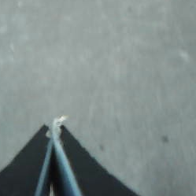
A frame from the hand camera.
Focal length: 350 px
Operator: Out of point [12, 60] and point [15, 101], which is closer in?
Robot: point [15, 101]
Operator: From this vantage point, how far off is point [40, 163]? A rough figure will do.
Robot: 4 in
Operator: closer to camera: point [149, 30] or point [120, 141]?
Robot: point [120, 141]
